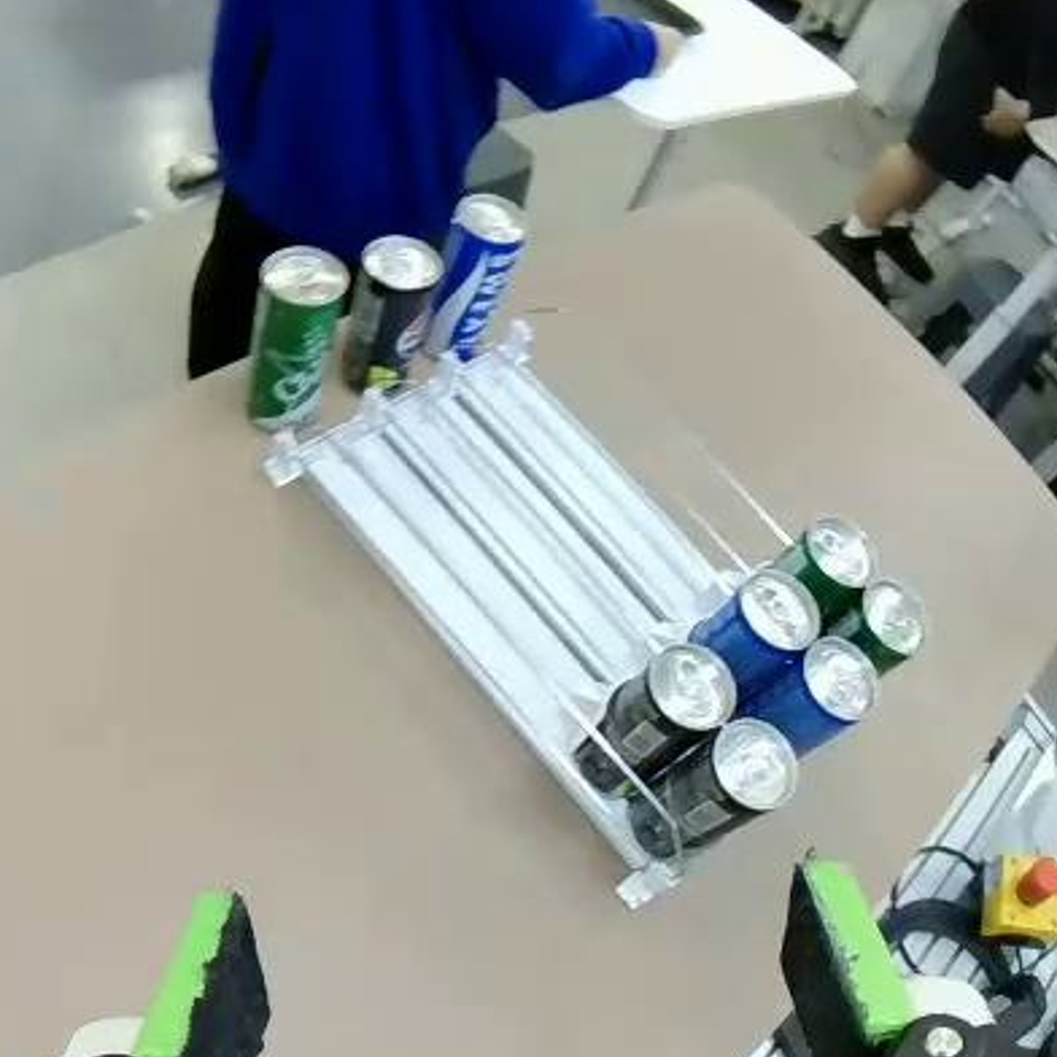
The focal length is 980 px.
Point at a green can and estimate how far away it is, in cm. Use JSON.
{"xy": [303, 281], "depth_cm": 56.8}
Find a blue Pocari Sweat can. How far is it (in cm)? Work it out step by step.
Position in the image: (764, 629)
Edge pixels: (726, 663), (803, 586)
Size in pixels = √((803 − 726)² + (663 − 586)²) = 109 px
True size ≈ 6.4 cm
Depth = focal length × true size / size in pixels = 980 × 6.4 / 109 = 57.5 cm
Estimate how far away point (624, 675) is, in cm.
65.4
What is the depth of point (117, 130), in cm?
205.8
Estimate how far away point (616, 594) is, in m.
0.682
